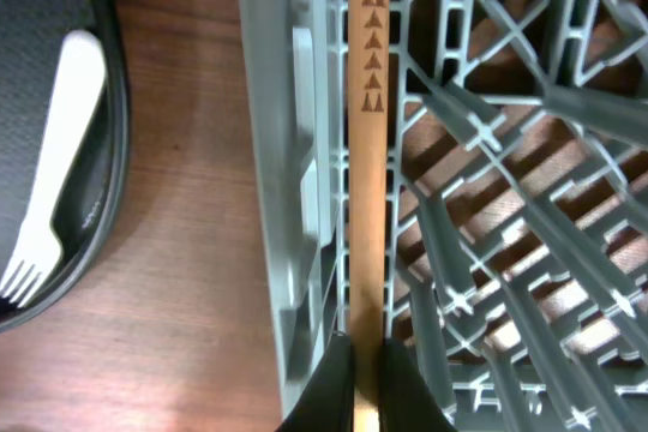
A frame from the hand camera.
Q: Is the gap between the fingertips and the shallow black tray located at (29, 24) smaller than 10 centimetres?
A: no
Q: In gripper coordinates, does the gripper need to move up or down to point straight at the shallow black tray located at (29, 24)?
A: In the gripper frame, the vertical direction toward the shallow black tray located at (29, 24) is up.
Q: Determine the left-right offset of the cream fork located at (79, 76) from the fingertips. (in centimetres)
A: About 13.2 centimetres left, I think.
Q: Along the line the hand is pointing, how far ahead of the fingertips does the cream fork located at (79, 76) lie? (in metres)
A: The cream fork located at (79, 76) is 0.114 metres ahead.
